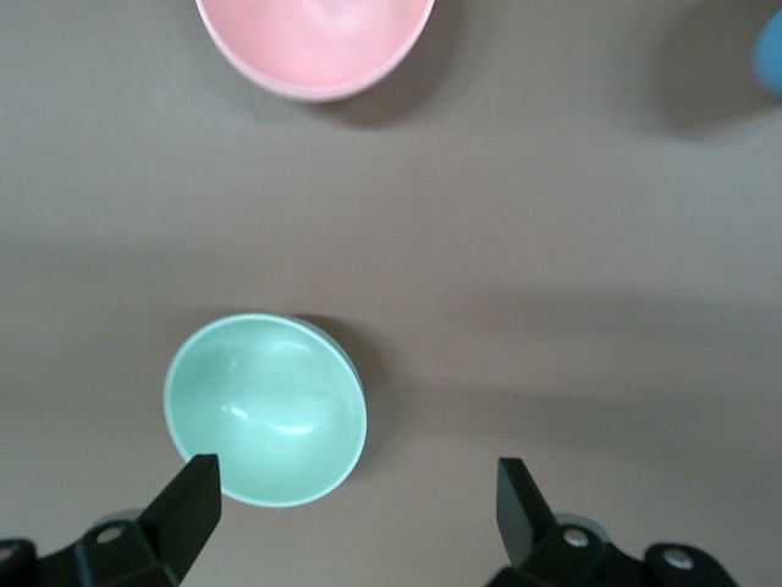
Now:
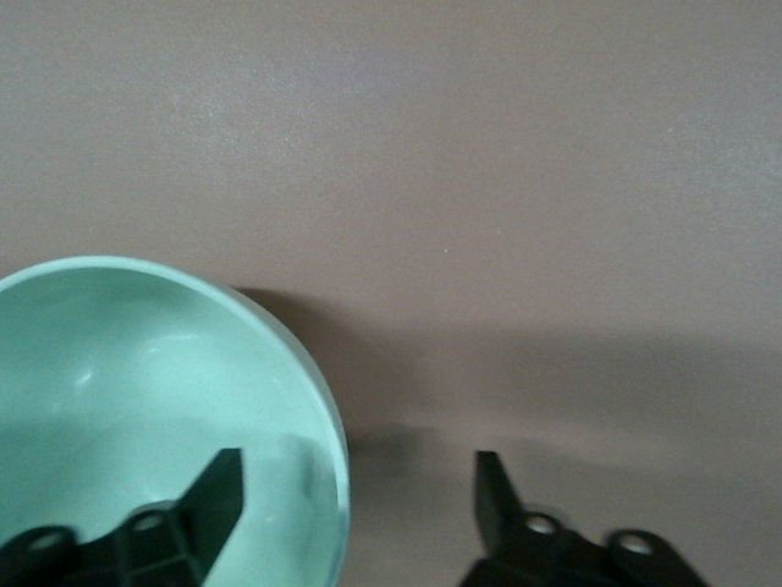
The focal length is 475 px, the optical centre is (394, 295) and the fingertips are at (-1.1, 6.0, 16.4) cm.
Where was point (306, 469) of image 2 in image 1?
[342, 407]
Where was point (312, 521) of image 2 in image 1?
[347, 432]
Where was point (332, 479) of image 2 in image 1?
[356, 412]
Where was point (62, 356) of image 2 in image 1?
[222, 358]
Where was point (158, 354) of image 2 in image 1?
[267, 352]
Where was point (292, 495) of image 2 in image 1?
[336, 420]
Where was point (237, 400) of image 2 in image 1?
[308, 372]
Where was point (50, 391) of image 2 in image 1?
[217, 373]
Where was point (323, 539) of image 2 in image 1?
[353, 440]
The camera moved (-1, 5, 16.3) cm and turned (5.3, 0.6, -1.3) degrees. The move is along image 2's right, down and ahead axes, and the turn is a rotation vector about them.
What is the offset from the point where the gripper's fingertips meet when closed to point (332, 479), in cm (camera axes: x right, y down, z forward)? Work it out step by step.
Same point in image 1: (356, 412)
Lens distortion: small, but the shift is too small to rely on once the turn is undone
Estimated depth: about 16.5 cm
Right of the camera = (x - centre x) * depth / focal length = (332 - 394) * 16.5 / 475 = -2.2 cm
Down from the camera = (y - centre y) * depth / focal length = (479 - 295) * 16.5 / 475 = 6.4 cm
Offset = (right, down, depth) - fingertips = (-2.2, 6.4, 16.5) - (-1.1, 6.0, 16.4) = (-1.1, 0.4, 0.1) cm
Is that point where the fingertips would close? yes
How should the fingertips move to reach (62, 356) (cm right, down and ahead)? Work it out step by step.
Same point in image 1: (222, 358)
Lens distortion: small
With the camera's turn undone = (222, 358) rotated by (-5.3, -0.6, 1.3) degrees = (212, 400)
Disparity in x = 212 - 62 = 150 px
Pixels from centre = 212 - 394 = -182 px
Depth = (focal length * move right - pixels from centre * move ahead) / disparity = (475 * (-1) - (-182) * 16.3) / 150 = (-475 - (-2966.6)) / 150 = 2491.6 / 150 = 16.6 cm
Right of the camera = (x - centre x) * depth / focal length = (62 - 394) * 16.6 / 475 = -11.6 cm
Down from the camera = (y - centre y) * depth / focal length = (356 - 295) * 16.6 / 475 = 2.1 cm
Offset = (right, down, depth) - fingertips = (-11.6, 2.1, 16.6) - (-1.1, 6.0, 16.4) = (-10.5, -3.9, 0.2) cm
Is that point where the fingertips would close? no
